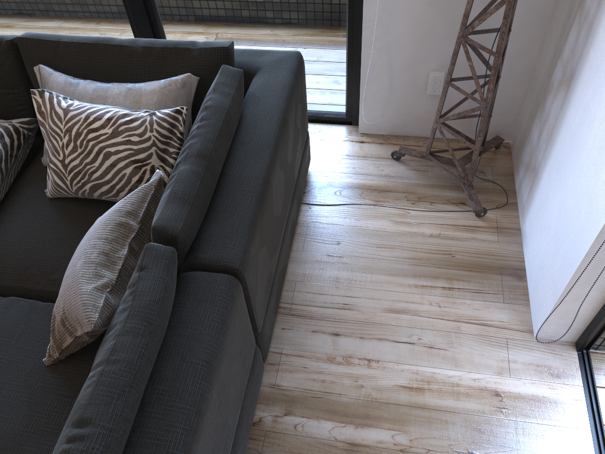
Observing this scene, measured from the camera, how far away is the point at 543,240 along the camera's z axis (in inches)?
69.8

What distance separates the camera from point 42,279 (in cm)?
160

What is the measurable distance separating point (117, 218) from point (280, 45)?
1269 mm

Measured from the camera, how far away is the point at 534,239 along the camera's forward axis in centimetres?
187

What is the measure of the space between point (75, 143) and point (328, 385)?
110cm

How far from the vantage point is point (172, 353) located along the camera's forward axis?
1.17m

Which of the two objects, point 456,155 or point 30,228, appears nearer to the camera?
point 30,228

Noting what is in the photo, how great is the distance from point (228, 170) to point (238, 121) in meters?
0.21

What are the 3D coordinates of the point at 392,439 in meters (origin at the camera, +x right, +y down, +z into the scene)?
(0.27, 0.62, 1.59)

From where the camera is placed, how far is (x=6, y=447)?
1262 mm

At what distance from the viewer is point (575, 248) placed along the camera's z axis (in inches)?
58.2

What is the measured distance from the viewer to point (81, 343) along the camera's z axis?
1376 mm

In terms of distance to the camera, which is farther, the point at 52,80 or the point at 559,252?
the point at 52,80

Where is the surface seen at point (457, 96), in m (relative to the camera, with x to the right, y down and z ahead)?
(0.66, -0.59, 2.23)

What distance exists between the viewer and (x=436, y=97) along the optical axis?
2.26m

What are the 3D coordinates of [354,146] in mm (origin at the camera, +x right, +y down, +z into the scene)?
(241, -410, 2419)

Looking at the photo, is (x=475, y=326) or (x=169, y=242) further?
(x=475, y=326)

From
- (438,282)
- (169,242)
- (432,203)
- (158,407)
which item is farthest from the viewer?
(432,203)

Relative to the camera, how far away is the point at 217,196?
57.6 inches

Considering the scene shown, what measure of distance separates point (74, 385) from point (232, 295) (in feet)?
1.62

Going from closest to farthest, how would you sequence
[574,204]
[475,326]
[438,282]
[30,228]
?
1. [574,204]
2. [30,228]
3. [475,326]
4. [438,282]

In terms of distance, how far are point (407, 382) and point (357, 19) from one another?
1400mm

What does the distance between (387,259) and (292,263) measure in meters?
0.37
